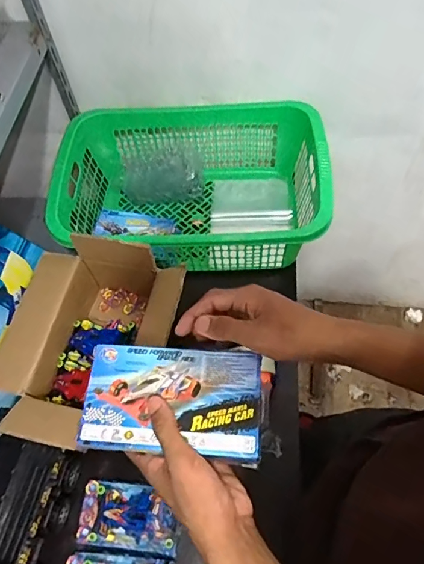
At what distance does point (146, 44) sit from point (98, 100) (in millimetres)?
174

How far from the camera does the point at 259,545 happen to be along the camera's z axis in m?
0.36

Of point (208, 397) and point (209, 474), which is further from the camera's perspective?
point (208, 397)

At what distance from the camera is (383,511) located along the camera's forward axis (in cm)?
32.6

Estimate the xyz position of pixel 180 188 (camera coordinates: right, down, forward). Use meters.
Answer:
(-0.074, -0.220, 1.016)

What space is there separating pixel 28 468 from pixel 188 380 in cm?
49.5

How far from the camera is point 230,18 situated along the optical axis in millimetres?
835

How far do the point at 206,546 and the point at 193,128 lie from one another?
0.88 m

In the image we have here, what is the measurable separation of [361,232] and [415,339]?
3.535ft

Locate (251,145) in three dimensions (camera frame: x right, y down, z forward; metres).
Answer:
(0.096, -0.333, 1.057)

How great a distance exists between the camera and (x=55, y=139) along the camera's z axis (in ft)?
3.64

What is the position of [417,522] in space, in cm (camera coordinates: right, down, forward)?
(13.3, 15.5, 27.9)

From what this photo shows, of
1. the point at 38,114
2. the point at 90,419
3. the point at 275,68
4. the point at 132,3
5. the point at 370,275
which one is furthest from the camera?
the point at 370,275

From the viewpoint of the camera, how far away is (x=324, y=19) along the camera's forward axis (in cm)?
82.1

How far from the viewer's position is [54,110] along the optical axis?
1.05m

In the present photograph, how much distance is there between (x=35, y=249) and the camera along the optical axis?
99.6 cm

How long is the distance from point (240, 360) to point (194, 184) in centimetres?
64.4

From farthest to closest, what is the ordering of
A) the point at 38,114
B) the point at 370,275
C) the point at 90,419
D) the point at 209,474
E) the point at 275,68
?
1. the point at 370,275
2. the point at 38,114
3. the point at 275,68
4. the point at 90,419
5. the point at 209,474

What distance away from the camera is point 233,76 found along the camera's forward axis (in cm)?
95.6

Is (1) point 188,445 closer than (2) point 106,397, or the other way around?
(1) point 188,445

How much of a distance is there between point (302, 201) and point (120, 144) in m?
0.46

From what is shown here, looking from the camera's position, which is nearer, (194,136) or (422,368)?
(422,368)

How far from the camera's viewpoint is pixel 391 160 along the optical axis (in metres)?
1.11
